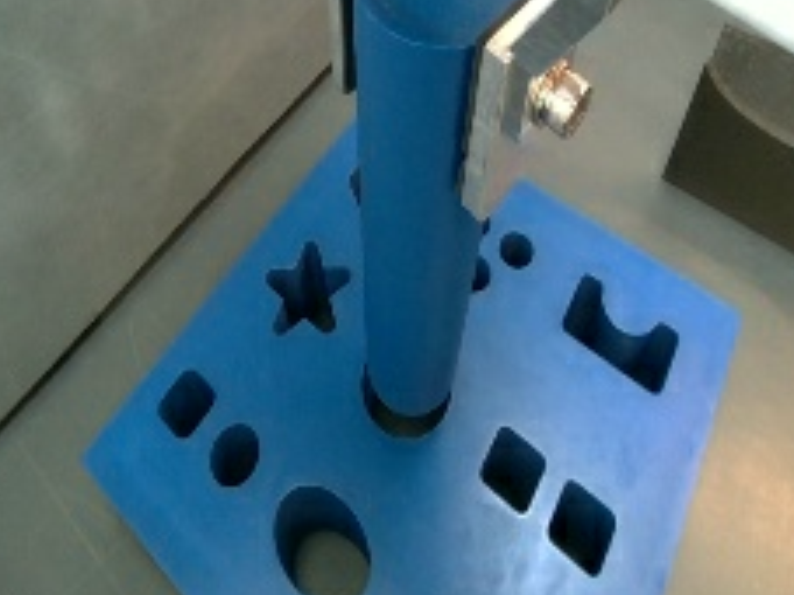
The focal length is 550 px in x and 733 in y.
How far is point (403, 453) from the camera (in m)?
0.244
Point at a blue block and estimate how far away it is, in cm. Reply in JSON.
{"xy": [536, 526], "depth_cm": 22.6}
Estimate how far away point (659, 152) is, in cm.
39.3
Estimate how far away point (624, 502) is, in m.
0.229
